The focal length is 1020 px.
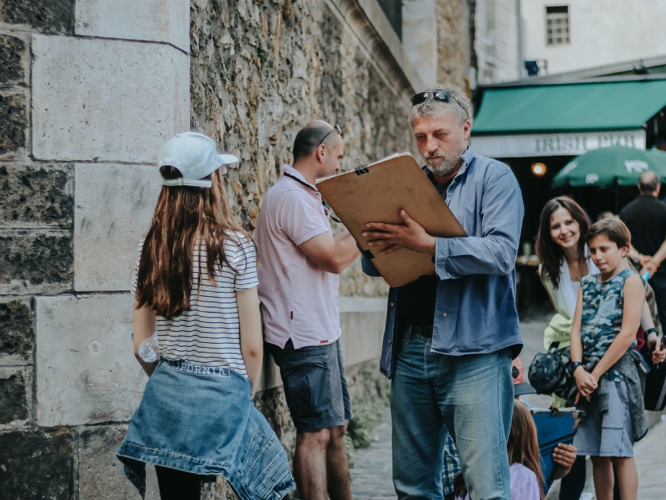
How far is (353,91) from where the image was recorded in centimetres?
848

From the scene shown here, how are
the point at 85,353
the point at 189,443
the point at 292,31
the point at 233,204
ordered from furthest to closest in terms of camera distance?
the point at 292,31 → the point at 233,204 → the point at 85,353 → the point at 189,443

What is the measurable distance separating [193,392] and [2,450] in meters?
1.14

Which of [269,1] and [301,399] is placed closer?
[301,399]

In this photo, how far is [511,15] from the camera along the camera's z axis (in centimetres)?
2384

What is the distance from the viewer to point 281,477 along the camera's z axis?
339 cm

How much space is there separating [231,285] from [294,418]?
5.39ft

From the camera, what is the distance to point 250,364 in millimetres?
3418

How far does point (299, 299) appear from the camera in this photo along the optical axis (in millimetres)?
4798

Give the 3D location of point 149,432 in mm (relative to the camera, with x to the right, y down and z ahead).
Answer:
(-590, 587, 3294)

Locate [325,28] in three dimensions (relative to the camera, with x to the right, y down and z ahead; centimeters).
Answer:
(-5, -162, 748)

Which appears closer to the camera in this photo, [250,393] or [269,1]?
[250,393]

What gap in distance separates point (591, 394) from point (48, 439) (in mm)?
2482

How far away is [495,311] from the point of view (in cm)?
347

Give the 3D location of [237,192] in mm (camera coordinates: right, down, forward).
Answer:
(-511, -308, 5475)

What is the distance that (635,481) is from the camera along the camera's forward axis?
4869mm

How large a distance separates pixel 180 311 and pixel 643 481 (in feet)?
13.1

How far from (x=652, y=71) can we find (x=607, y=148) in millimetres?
8614

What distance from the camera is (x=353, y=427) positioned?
7.27m

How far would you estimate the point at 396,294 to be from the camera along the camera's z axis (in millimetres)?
3666

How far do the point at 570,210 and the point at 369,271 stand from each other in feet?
6.25

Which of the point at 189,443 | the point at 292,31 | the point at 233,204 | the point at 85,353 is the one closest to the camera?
the point at 189,443

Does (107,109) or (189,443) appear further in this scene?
(107,109)
